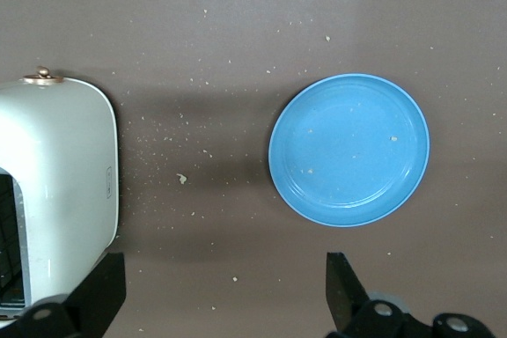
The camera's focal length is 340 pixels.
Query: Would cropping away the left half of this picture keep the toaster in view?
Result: no
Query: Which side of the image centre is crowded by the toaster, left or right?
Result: left
